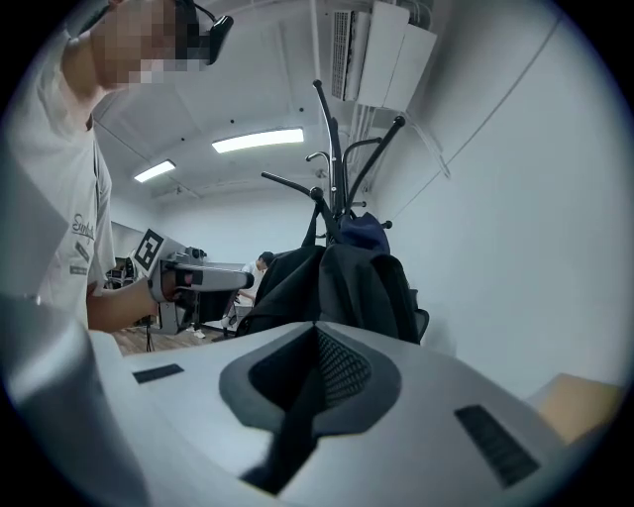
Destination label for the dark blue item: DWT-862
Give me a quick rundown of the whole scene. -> It's a fisheye view of a white-walled room, with a grey gripper-like device filling the bottom of the frame. Black bags or clothes and something dark blue hang on a black stand in the middle, and a person in a white top with head-mounted gear stands on the left holding a device with a black-and-white marker. Another person is further back.
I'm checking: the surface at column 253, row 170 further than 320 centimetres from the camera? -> no
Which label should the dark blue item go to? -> DWT-862
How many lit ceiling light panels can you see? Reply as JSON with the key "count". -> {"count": 2}
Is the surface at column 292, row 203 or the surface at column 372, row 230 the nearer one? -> the surface at column 372, row 230
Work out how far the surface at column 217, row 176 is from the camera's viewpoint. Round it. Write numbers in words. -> two hundred forty-nine centimetres
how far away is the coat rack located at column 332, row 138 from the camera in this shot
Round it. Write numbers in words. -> thirty-five centimetres
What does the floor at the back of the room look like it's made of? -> It looks like wood or wood-effect planks.
